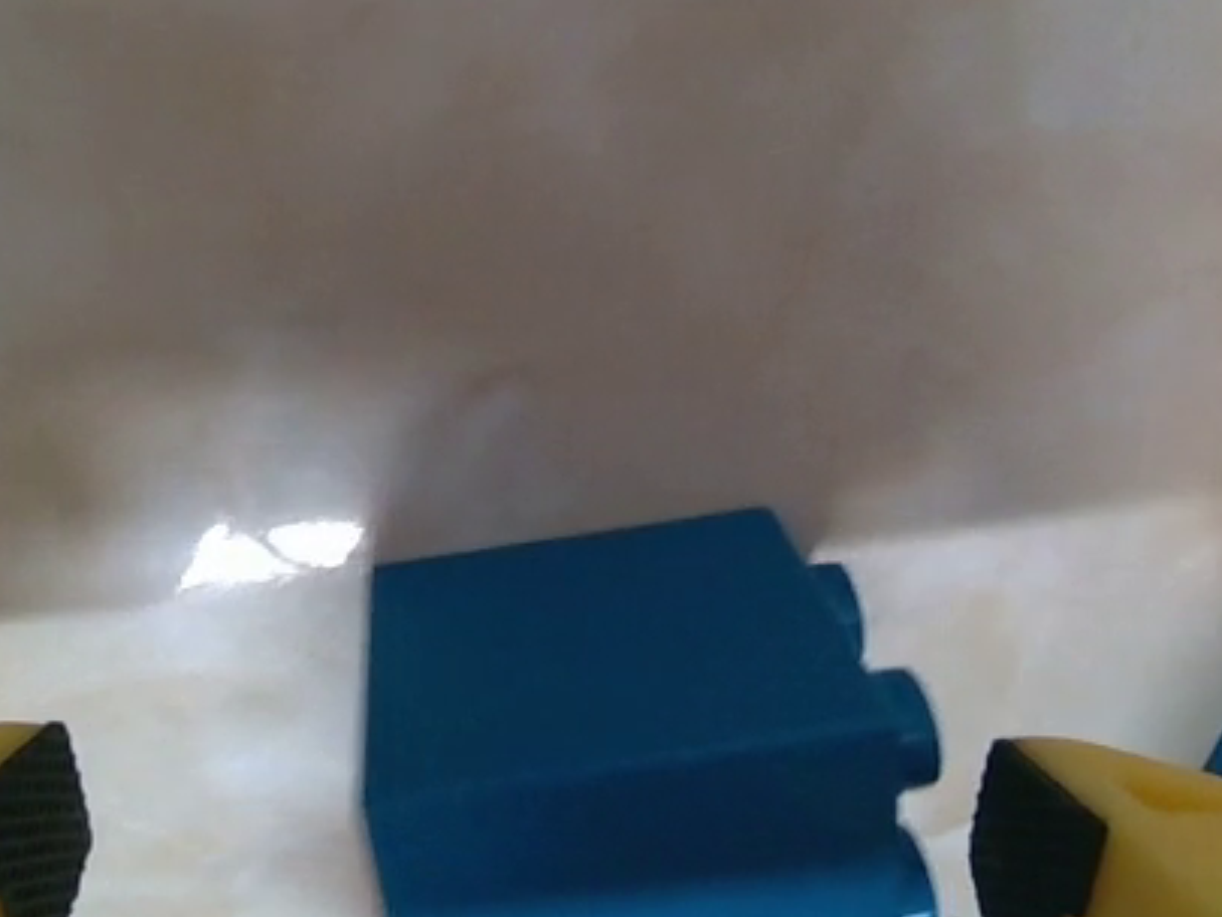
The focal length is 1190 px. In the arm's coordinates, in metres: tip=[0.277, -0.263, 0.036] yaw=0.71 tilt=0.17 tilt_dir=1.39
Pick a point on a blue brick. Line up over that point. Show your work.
Blue brick: at (632, 782)
Spot straight below the gripper: (530, 790)
Error right in the image ≈ 0.006 m
Error up in the image ≈ 0.010 m
Image right, in the arm's axes = (cos(yaw), sin(yaw)) = (cos(0.71), sin(0.71)) = (0.758, 0.652)
Image up, in the arm's axes = (-sin(yaw), cos(yaw)) = (-0.652, 0.758)
Move = error right * image right + error up * image up = 0.006 * (0.758, 0.652) + 0.010 * (-0.652, 0.758) = (-0.002, 0.011) m
New position = tip + move = (0.277, -0.263) + (-0.002, 0.011) = (0.275, -0.252) m
Length of the move = sqrt((-0.002)^2 + 0.011^2) = 0.011 m
Lined up to begin with (within 0.02 m)? 0.011 < 0.02, so yes
